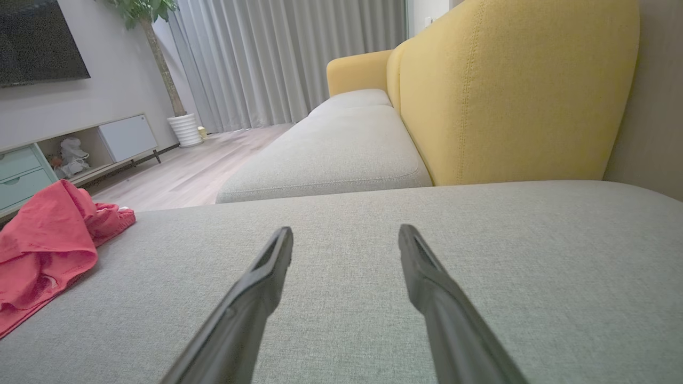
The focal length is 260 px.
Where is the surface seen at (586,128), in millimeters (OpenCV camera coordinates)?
(433, -151, 449)

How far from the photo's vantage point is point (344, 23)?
10.309ft

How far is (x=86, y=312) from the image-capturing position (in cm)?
26.6

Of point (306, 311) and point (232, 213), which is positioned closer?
point (306, 311)

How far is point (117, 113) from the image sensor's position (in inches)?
99.66

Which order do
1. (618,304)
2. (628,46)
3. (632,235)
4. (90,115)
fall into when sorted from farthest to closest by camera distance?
(90,115) > (628,46) > (632,235) > (618,304)

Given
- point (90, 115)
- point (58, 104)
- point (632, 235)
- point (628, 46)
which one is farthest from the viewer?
point (90, 115)

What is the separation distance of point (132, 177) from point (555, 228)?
2.97 meters

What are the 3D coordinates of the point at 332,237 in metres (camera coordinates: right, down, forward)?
(-0.012, 0.029, 0.315)

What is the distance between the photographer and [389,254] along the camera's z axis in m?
0.27

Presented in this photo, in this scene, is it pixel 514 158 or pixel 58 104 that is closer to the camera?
pixel 514 158

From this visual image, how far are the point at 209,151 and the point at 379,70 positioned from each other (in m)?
1.93

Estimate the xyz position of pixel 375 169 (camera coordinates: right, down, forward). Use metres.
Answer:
(0.079, -0.103, 0.619)

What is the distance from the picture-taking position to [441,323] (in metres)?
0.07

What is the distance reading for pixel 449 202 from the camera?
0.36 metres

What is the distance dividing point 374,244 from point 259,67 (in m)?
3.90

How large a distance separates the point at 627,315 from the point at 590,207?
184 mm

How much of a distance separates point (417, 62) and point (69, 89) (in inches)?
113.98

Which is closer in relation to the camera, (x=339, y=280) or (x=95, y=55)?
(x=339, y=280)

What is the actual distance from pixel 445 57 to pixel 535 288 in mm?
469

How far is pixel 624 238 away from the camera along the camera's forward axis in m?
0.25

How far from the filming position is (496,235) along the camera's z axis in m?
0.28

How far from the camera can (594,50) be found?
39.3cm
